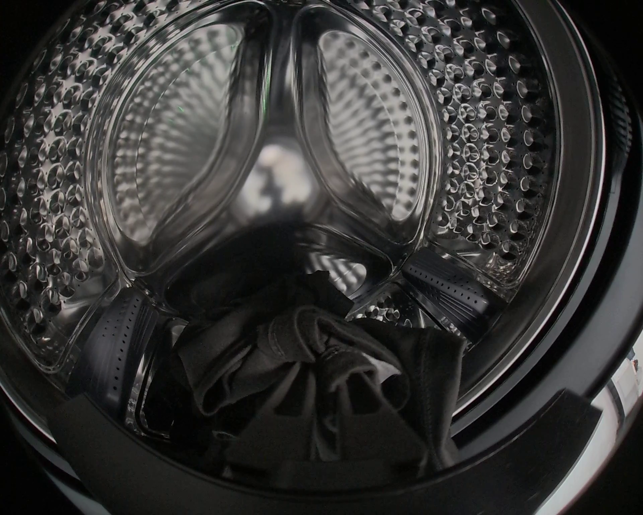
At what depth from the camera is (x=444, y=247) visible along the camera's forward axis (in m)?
0.252

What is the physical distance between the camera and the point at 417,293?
25.6 cm

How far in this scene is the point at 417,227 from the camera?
288 mm

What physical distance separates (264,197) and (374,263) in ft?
0.657

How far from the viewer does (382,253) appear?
28.1 centimetres

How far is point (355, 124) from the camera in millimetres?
173

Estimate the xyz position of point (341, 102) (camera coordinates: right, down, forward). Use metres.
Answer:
(0.023, -0.168, 0.151)

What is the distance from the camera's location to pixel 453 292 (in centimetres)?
18.6

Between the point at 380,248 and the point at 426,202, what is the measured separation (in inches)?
4.84

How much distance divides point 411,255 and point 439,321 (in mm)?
117

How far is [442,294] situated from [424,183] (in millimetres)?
190

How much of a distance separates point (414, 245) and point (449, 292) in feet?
0.400

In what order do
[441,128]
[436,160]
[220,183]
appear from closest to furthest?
[220,183] → [441,128] → [436,160]

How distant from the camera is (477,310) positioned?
0.154m

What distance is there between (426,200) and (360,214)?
0.146 m

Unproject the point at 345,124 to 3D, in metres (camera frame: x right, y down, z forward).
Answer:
(0.028, -0.151, 0.168)

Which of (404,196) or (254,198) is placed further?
(404,196)

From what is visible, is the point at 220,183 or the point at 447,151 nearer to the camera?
the point at 220,183

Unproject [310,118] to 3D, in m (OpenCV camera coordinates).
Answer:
(-0.010, -0.140, 0.148)

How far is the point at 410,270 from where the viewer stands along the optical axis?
0.259 metres

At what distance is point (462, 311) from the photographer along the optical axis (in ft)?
0.569

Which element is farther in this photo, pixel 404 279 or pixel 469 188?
pixel 404 279

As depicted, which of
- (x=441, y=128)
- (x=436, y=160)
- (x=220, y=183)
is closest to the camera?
(x=220, y=183)
